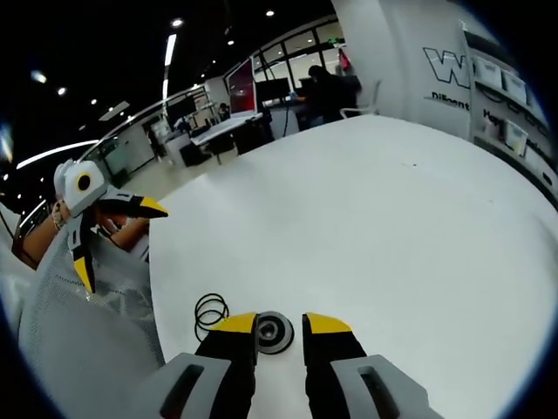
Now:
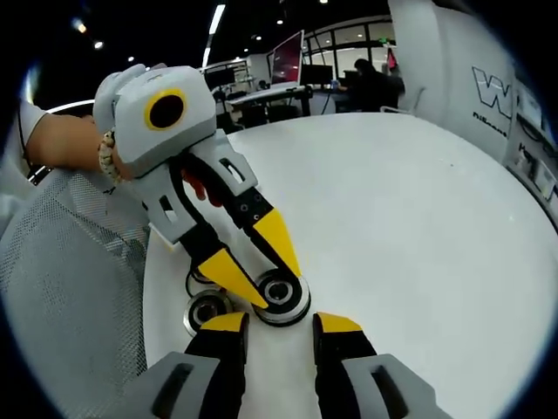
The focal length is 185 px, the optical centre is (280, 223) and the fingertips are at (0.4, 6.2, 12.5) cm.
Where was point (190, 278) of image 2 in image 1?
[197, 327]
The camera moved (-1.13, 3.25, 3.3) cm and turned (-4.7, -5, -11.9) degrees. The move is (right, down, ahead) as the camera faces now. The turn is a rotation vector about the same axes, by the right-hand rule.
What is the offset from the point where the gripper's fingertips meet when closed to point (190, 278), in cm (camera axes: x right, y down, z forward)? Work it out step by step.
Match in image 1: (197, 327)
Lens distortion: too large to triangulate
Depth by eye ≈ 15.6 cm
Right of the camera ≈ -8.6 cm
Down from the camera ≈ 5.2 cm
Offset = (right, down, depth) - fingertips = (-8.6, 5.2, 15.6) - (0.4, 6.2, 12.5) = (-9.0, -1.0, 3.1) cm
Is that point where the fingertips would close? no
